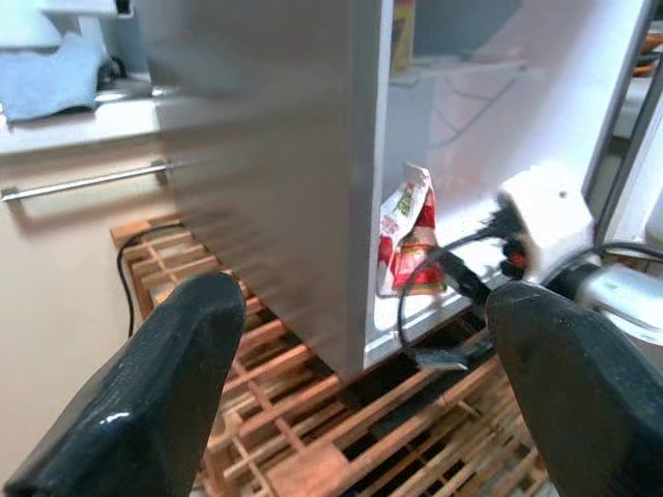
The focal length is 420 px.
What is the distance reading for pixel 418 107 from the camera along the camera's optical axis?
570 mm

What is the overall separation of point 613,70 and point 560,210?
29.8cm

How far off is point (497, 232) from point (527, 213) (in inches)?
1.08

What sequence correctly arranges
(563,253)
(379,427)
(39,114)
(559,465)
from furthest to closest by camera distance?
(39,114), (379,427), (563,253), (559,465)

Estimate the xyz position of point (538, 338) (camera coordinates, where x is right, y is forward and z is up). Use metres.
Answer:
(0.040, 0.082, -0.017)

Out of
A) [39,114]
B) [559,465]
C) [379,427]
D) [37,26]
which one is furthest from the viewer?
[37,26]

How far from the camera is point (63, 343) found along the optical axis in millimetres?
640

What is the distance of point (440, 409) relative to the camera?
35.2cm

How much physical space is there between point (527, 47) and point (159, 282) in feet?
1.754

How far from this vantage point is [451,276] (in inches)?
14.28

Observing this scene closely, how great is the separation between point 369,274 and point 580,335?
254 millimetres

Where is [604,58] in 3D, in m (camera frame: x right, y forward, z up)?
(0.295, 0.455, 0.213)

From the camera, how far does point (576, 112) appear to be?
492 millimetres

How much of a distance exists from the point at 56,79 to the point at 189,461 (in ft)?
2.020

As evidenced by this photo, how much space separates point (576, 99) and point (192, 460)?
559 mm

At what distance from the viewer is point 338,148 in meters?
0.271

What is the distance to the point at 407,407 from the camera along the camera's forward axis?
375mm

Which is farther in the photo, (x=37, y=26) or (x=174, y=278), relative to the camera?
(x=37, y=26)

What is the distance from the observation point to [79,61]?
0.564m

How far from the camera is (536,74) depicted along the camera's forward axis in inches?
20.06

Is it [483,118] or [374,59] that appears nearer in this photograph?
[374,59]

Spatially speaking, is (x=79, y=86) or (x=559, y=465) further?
(x=79, y=86)

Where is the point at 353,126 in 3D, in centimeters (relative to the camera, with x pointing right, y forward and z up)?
(1.1, 25.4, 7.6)
